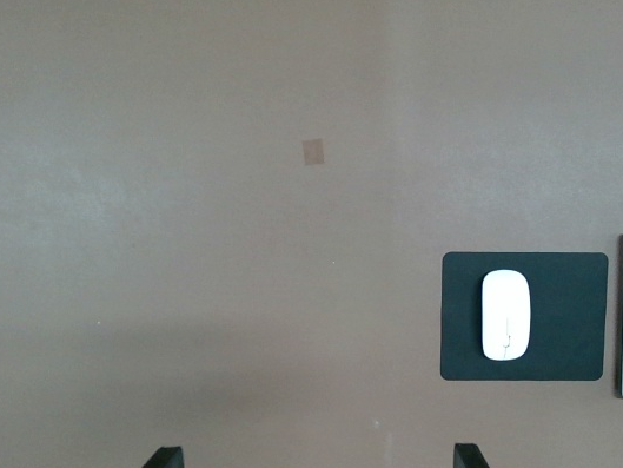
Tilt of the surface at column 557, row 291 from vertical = 90°
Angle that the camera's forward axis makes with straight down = 5°
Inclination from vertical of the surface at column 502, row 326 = 88°
